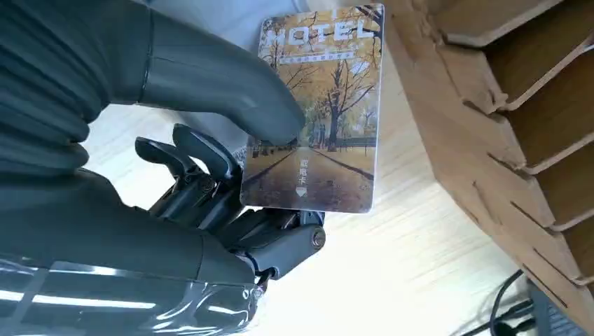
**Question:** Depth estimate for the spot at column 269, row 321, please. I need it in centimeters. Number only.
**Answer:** 30.7

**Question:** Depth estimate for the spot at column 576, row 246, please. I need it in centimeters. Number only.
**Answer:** 12.6

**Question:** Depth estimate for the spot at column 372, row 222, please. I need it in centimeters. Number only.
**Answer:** 26.2

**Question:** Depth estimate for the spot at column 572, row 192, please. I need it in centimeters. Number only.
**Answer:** 12.1

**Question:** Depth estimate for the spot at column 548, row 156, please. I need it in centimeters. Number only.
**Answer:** 11.1

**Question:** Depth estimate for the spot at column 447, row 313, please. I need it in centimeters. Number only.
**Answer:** 34.2

